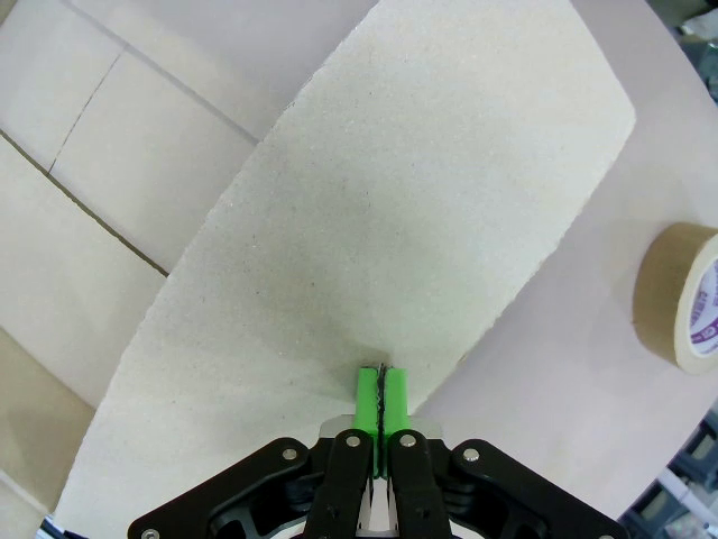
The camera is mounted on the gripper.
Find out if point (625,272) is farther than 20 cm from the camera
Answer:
yep
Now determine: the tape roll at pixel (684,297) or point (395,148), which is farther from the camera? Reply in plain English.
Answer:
Of the tape roll at pixel (684,297) and point (395,148), the one sitting further away is the tape roll at pixel (684,297).
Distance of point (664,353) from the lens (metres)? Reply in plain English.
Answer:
From the lens, point (664,353) is about 0.24 m away.
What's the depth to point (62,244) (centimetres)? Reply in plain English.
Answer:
Point (62,244) lies at roughly 21 cm from the camera.
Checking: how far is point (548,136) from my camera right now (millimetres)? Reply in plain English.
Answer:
The distance from the camera to point (548,136) is 135 mm.
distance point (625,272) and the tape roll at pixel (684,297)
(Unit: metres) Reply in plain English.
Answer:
Between point (625,272) and the tape roll at pixel (684,297), the distance is 0.05 m.
